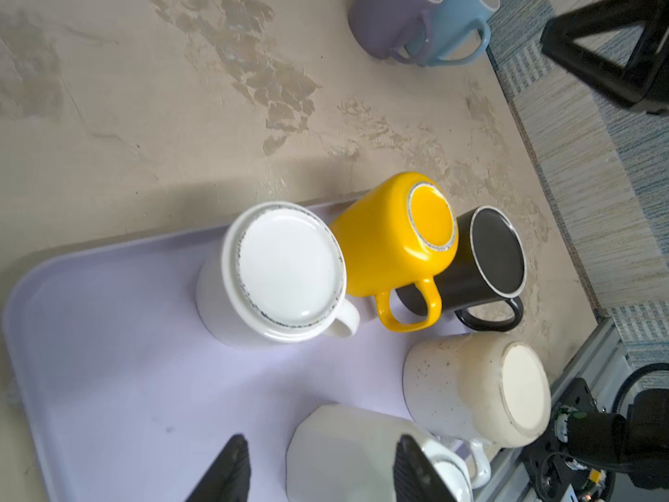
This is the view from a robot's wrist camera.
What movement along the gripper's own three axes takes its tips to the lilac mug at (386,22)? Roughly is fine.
3 in to the right, 7 in up and 16 in forward.

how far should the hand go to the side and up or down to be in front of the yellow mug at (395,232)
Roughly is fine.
The offset is 2 in to the right and 0 in up.

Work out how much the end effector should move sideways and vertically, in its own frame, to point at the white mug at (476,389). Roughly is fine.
The in-plane displacement from the gripper axis to the white mug at (476,389) amounts to 5 in to the right and 4 in down.

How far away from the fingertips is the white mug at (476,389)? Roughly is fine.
8 in away.

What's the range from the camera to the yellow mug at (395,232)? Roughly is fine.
Roughly 9 in from the viewpoint.

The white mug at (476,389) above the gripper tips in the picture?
Yes.

